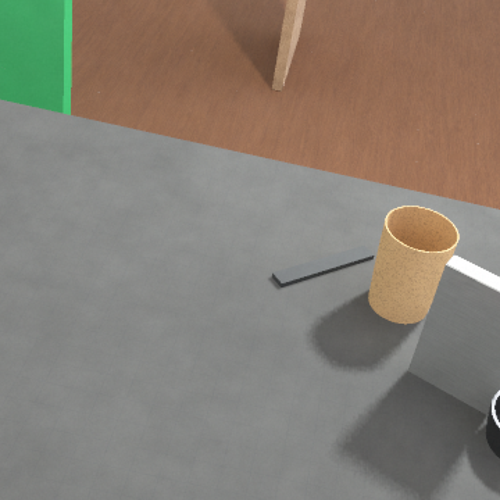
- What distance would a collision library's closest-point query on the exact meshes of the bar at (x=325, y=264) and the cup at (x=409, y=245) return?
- around 2.7 cm
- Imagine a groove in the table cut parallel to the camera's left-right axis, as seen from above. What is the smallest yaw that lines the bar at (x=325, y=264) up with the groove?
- around 31 deg
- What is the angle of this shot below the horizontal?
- around 38 deg
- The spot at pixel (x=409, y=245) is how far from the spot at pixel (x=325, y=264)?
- around 6.9 cm
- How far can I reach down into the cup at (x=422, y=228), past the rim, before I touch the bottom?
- around 7.2 cm
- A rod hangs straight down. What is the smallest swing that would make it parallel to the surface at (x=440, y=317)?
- around 0 deg
